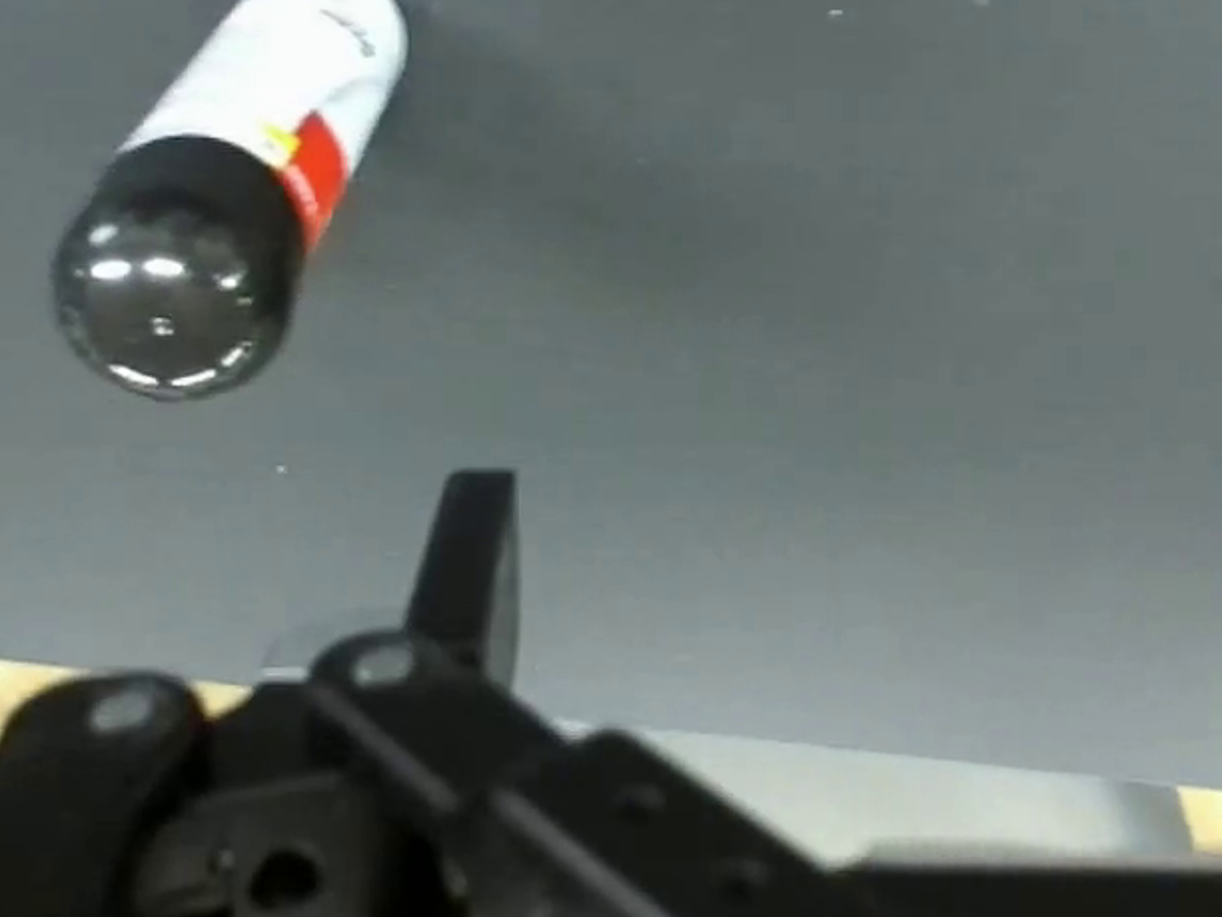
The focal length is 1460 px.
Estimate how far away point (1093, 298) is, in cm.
52.3
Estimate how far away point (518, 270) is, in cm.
52.9
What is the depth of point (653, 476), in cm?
58.1
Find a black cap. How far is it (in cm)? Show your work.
Pixel: (178, 258)
Edge pixels: (112, 378), (256, 162)
Size in the image = √((256 − 112)² + (378 − 162)²) = 260 px
Actual size ≈ 6.1 cm
Depth = focal length × actual size / size in the image = 1460 × 6.1 / 260 = 34.3 cm
